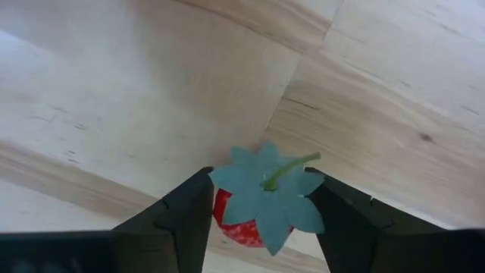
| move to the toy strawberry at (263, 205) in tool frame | left: 2 mm, down: 2 mm, back: 18 mm |
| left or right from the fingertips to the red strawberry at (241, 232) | left |
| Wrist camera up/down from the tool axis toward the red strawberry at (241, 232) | down |
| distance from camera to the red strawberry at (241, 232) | 97 mm |
